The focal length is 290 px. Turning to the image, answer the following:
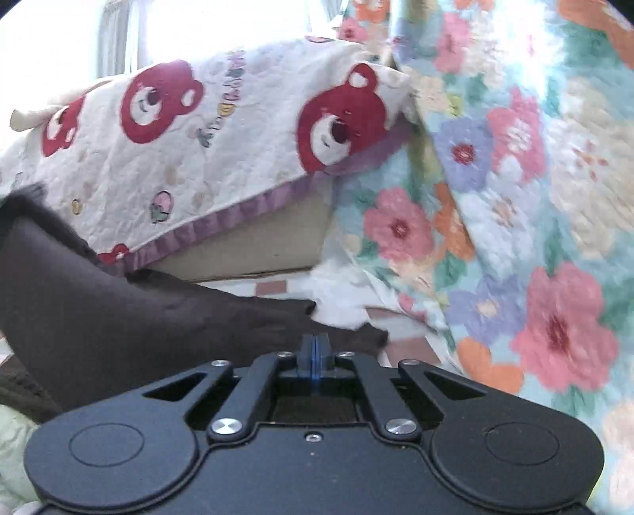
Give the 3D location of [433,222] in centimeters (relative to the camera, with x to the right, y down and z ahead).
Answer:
(24.9, -10.6, 56.7)

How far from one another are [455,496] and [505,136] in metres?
0.49

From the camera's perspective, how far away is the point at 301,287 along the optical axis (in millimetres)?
611

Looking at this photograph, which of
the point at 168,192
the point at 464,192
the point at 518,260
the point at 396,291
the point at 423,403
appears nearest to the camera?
the point at 423,403

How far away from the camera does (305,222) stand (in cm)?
65.7

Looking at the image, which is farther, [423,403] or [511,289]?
[511,289]

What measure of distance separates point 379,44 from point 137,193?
682 millimetres

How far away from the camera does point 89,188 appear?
0.58m

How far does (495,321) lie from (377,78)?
49.6 cm

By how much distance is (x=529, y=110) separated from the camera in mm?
287

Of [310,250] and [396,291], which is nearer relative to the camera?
[396,291]

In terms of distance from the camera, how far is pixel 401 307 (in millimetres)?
475

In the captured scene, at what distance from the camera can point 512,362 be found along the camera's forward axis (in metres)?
0.27

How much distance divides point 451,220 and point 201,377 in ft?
1.77

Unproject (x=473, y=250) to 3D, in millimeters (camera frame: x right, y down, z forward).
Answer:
(272, -40, 445)

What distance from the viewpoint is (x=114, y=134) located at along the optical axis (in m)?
0.56

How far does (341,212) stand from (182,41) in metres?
2.60

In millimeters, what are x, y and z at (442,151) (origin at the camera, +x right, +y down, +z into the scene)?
(241, -226, 476)

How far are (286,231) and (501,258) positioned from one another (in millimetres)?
449

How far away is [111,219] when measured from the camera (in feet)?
2.03

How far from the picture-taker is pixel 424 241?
573mm

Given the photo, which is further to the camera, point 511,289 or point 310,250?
point 310,250

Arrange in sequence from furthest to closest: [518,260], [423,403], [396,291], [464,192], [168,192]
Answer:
1. [168,192]
2. [396,291]
3. [464,192]
4. [518,260]
5. [423,403]
